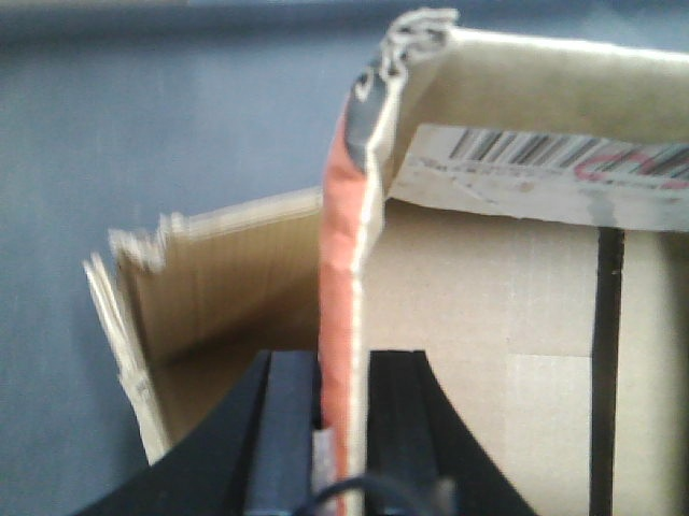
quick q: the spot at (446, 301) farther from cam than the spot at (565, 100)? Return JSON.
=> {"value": true}
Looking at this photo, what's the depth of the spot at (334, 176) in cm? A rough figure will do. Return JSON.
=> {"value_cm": 10}
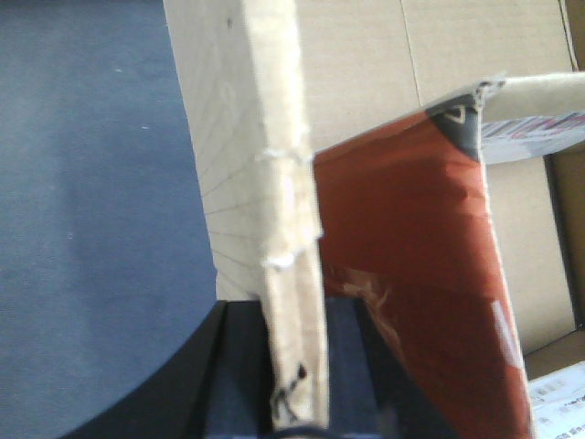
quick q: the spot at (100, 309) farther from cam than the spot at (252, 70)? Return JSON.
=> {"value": true}
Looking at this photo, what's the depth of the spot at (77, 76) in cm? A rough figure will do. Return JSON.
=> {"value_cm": 66}
